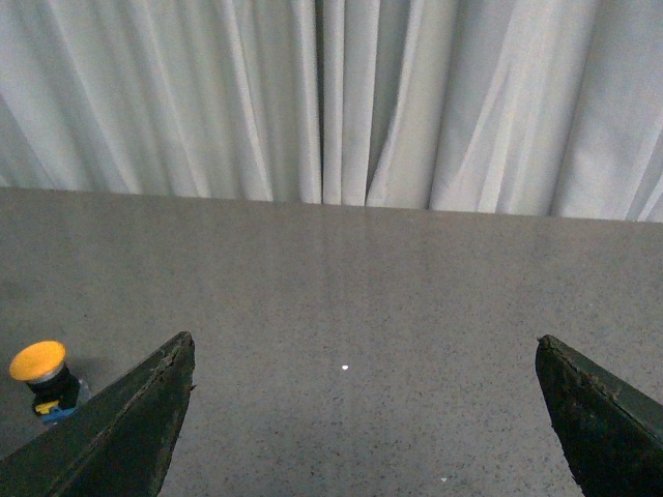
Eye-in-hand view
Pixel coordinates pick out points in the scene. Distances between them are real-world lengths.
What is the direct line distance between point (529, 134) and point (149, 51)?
around 57.6cm
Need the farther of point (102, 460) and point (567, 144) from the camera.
point (567, 144)
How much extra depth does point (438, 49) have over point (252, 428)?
around 19.1cm
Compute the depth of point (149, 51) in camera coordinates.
around 61.9cm
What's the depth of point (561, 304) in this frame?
around 46.8cm
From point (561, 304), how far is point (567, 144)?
around 26.0cm
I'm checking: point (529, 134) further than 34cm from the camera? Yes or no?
yes
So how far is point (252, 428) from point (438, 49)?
around 50.4cm
